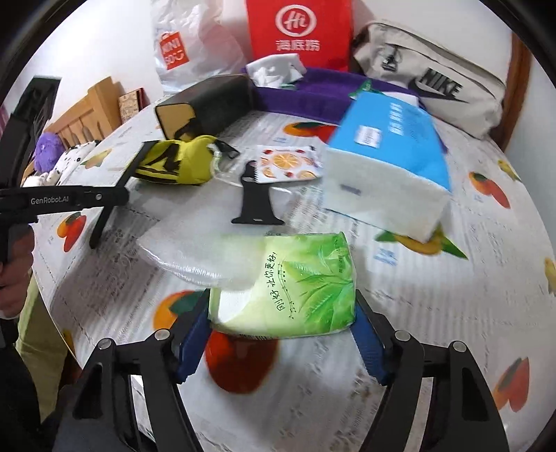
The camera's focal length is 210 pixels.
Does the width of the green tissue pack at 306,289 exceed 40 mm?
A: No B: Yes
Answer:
B
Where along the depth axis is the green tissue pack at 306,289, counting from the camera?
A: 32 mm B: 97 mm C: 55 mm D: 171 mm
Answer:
B
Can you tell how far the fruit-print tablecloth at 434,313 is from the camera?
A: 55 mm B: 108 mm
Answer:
B
